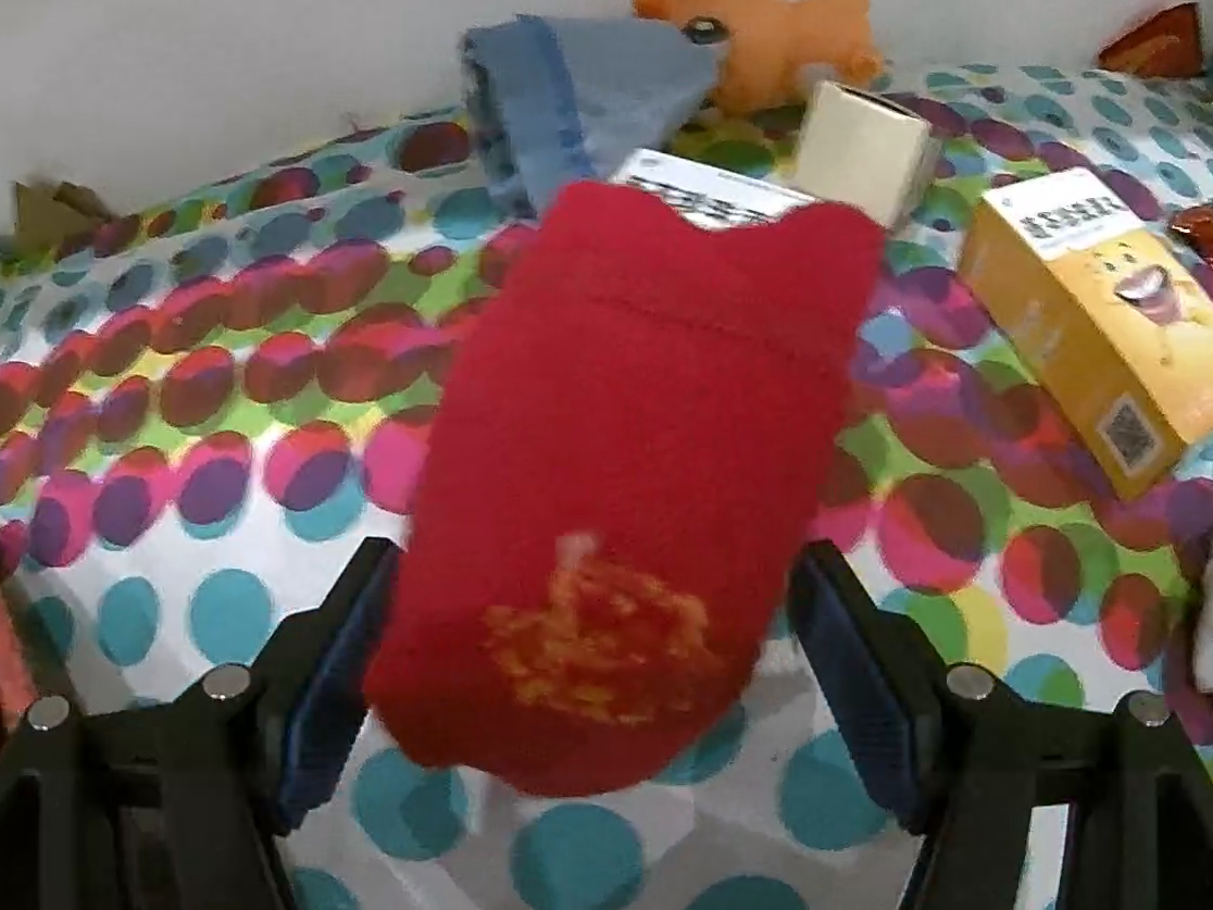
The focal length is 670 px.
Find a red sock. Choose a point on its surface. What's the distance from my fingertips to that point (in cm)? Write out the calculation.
Where the fingertips would meet: pixel (595, 537), depth ≈ 13.1 cm
Red sock: pixel (640, 416), depth ≈ 8.4 cm
Forward = object depth - fingertip depth = 8.4 - 13.1 = -4.7 cm
Right of the fingertips ≈ 0.6 cm
Down from the fingertips ≈ -2.8 cm
Total distance = √(forward² + right² + down²) = √((-4.7)² + 0.6² + (-2.8)²) = 5.5 cm
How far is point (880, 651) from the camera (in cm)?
7.8
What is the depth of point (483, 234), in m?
0.20
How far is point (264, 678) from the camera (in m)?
0.07
